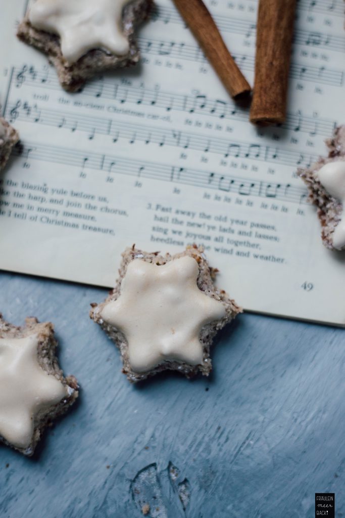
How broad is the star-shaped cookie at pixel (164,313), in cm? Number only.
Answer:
5.0
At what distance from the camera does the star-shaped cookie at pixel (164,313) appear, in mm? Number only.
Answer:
288
